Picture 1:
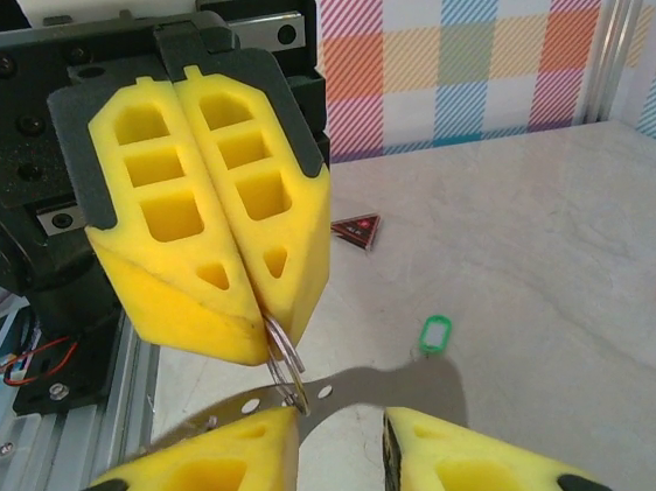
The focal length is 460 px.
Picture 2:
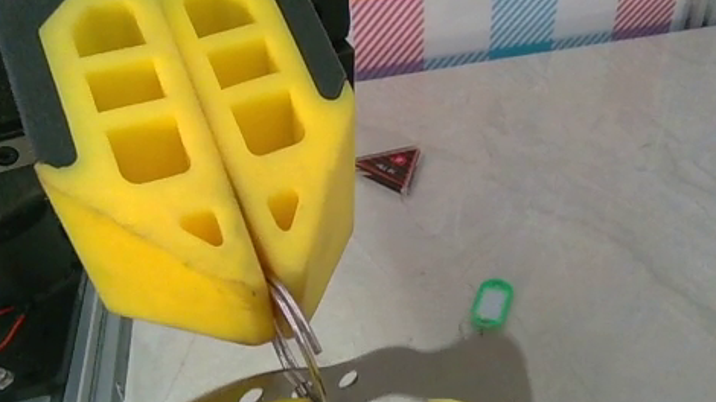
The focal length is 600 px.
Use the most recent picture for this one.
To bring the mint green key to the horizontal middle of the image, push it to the left.
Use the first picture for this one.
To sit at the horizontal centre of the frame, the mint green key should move left.
